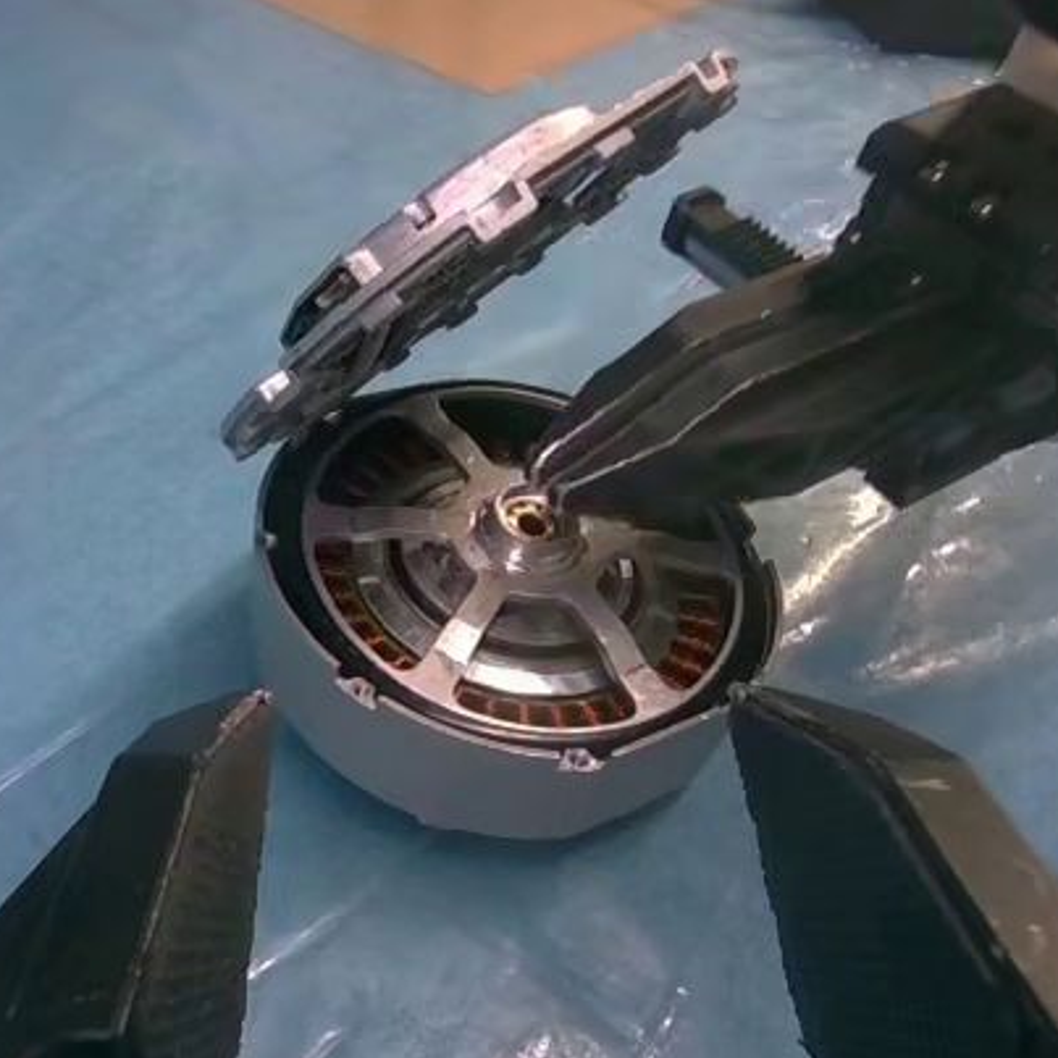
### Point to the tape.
I can't spot any tape.

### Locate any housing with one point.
(x=437, y=754)

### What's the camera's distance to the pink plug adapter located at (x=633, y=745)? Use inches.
I can't spot any pink plug adapter.

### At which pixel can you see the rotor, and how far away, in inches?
(x=513, y=592), 6.7 inches

